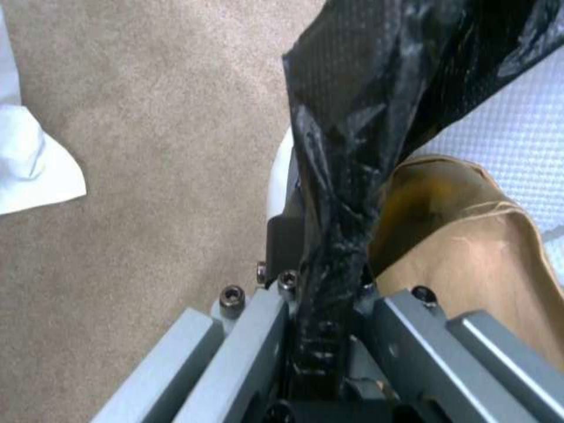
How much distance separates the camera from point <239, 179>, in mm? A rough figure will do. Leave out the unit.

548

For this image, determine the depth of point <150, 233>. I need it in mm. A rough figure will do. Leave out the unit.

436

Where along the depth axis is point <244, 275>, counting from the camera, in mm? A rough figure will do. Leave out the unit.

485

Point <164, 195> further away than point <118, 287>?

Yes.

distance camera point <87, 61>
I need it in mm. A rough figure will do. Leave out the unit.

482

What's the depth to point <130, 292>, in mm? A rough figure will do. Leave out the unit.

398

How far do you reckon point <118, 287> is from point <150, 233>, in mm? A rough figure will do. Leave out the unit.

73

